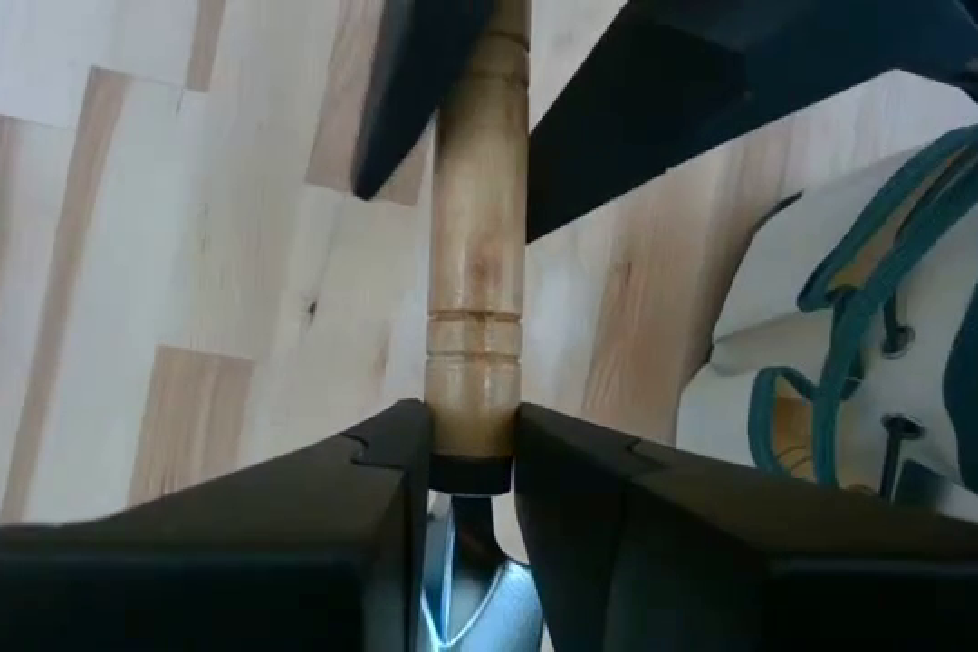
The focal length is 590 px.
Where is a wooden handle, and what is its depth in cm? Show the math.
Pixel: (480, 153)
Opposite edges: (434, 227), (524, 231)
Size in the image = sqrt((524 - 434)**2 + (231 - 227)**2) = 90 px
Real size ~ 1.5 cm
Depth = focal length * real size / size in the image = 590 * 1.5 / 90 = 9.8 cm
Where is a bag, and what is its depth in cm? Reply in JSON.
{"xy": [839, 390], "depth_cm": 16.3}
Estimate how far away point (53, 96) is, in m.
0.221
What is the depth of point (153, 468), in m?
0.229
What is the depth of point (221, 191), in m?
0.231
